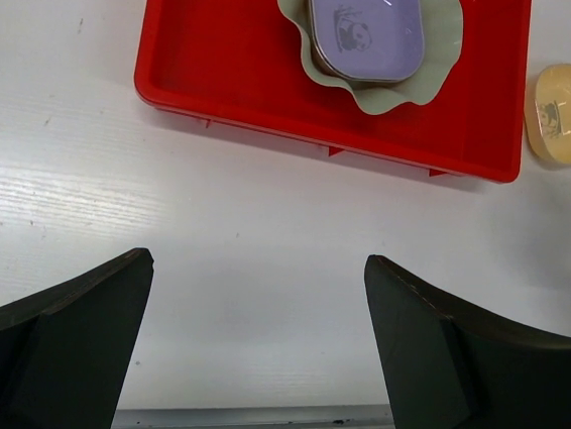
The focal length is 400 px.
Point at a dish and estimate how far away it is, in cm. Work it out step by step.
Position in the image: (560, 103)
Edge pixels: (560, 65), (560, 163)
Apparent size = 163 − 65 = 98 px
Physical size ≈ 14.0 cm
Distance = focal length × physical size / apparent size = 400 × 14.0 / 98 = 57.1 cm
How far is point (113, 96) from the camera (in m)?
0.396
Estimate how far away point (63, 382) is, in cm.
8.9
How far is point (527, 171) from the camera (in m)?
0.571
